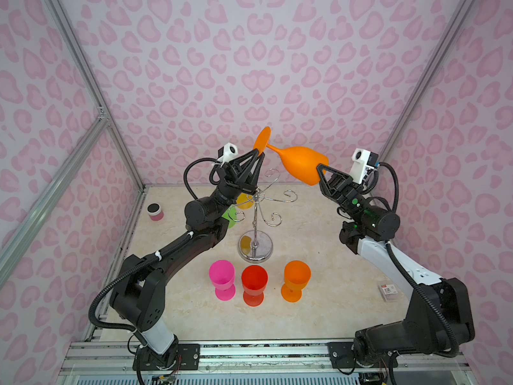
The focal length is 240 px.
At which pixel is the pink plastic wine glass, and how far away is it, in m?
(222, 273), 0.793 m
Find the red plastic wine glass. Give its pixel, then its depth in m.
(254, 279), 0.785 m
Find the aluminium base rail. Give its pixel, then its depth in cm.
(311, 361), 74.1 cm
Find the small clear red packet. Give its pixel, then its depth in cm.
(389, 292), 85.0 cm
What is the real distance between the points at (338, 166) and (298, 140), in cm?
27.2
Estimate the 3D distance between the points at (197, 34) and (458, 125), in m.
0.891
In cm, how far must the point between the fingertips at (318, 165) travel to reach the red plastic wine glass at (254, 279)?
42.7
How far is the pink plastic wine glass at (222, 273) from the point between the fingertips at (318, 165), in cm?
46.4
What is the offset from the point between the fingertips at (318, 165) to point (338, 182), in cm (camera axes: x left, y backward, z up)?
-5.0, -0.8, -4.0
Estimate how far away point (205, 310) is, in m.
0.843
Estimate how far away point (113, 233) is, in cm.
103.8
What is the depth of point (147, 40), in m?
0.788
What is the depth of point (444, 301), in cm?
47.3
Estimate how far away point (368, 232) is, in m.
0.579
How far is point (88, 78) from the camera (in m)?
0.830
